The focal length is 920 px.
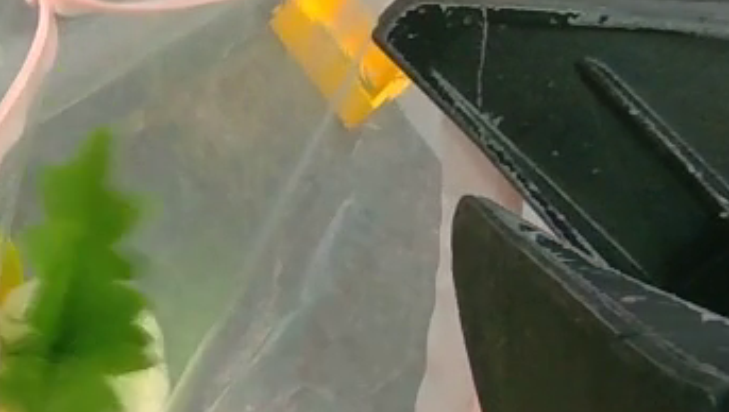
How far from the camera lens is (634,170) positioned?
0.565 feet

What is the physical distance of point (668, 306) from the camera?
10.8 cm

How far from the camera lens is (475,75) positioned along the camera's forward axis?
6.74 inches

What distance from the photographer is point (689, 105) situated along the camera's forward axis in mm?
167

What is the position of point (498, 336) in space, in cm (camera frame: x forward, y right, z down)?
(13.3, 1.7, 1.7)

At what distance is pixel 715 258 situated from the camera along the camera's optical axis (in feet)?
0.57

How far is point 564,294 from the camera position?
11.1 cm

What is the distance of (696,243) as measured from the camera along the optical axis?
175 millimetres

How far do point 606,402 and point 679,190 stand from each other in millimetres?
79

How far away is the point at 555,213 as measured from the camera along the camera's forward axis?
6.85 inches

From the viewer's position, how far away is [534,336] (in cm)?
12.0

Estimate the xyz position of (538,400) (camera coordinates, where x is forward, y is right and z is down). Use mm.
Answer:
(120, 20, 23)

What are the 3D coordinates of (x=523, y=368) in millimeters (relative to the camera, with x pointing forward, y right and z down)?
(124, 19, 20)
